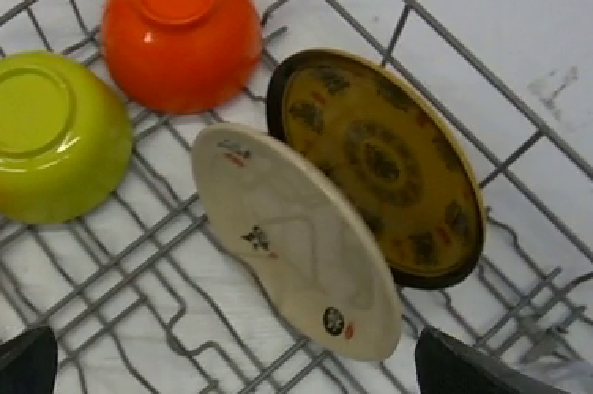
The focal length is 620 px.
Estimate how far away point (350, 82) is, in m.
0.314
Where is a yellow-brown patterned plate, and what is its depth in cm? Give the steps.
Location: (382, 164)
Edge pixels: (293, 54), (476, 267)
Size in the image = √((476 − 293)² + (267 − 54)²) = 281 px
True size ≈ 14.2 cm
Depth = focal length × true size / size in the image = 620 × 14.2 / 281 = 31.3 cm
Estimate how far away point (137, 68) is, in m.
0.387
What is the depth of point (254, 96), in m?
0.422
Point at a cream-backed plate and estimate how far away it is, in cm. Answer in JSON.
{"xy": [300, 240], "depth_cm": 34.5}
